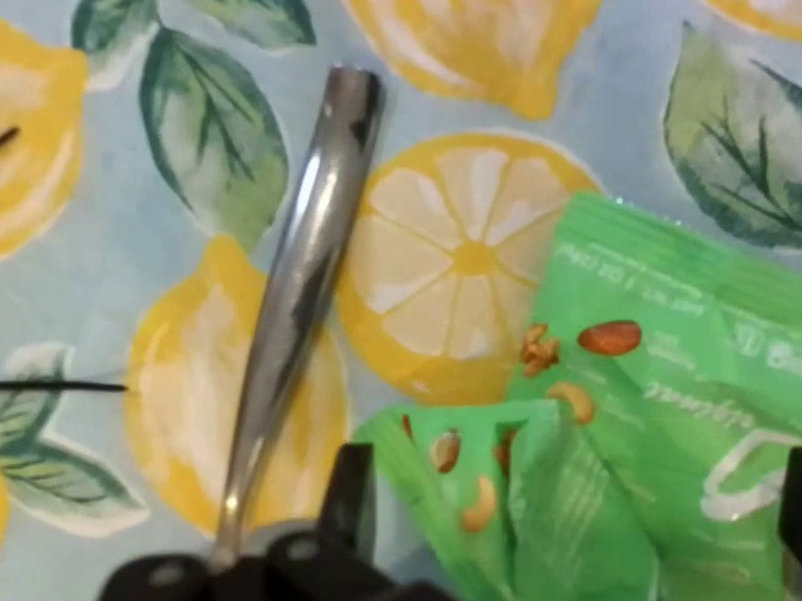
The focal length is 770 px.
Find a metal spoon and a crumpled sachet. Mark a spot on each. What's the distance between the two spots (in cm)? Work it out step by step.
Metal spoon: at (301, 282), depth ≈ 20.2 cm
Crumpled sachet: at (500, 523), depth ≈ 17.3 cm
Offset in the image plane ≈ 7.6 cm
Depth offset = 20.2 - 17.3 = 2.9 cm
Straight-line distance = sqrt(offset in the image plane^2 + depth offset^2) = sqrt(7.6^2 + 2.9^2) = 8.1 cm
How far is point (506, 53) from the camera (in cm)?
19.3
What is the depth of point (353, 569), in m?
0.107
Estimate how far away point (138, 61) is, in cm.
20.3
